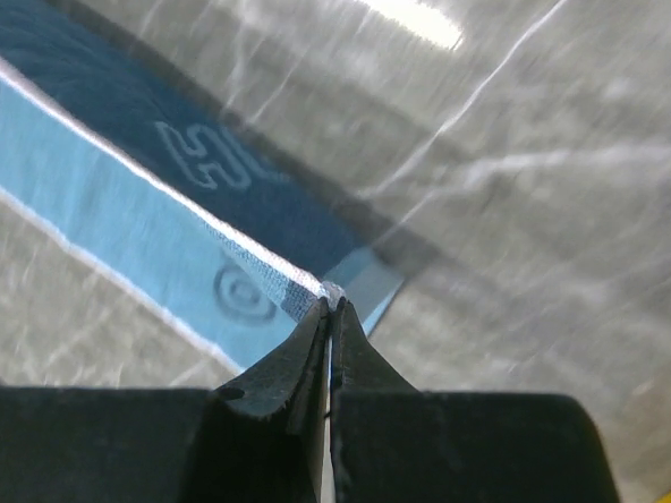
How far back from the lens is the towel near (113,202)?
12.5 in
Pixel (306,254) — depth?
8.6 in
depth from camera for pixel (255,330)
11.8 in
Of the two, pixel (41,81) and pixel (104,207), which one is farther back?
pixel (104,207)
